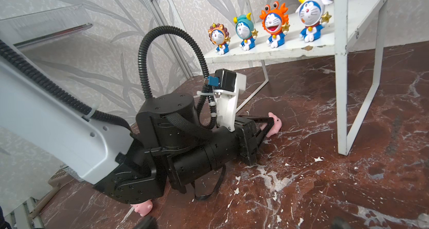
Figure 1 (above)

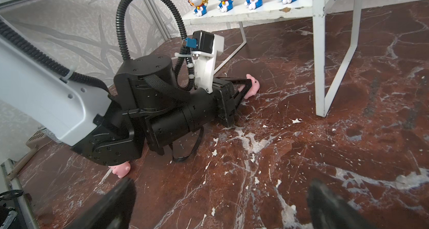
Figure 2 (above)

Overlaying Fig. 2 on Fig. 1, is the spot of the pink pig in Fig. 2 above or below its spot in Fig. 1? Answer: above
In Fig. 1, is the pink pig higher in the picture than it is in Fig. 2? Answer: no
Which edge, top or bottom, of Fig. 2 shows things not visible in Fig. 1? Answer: bottom
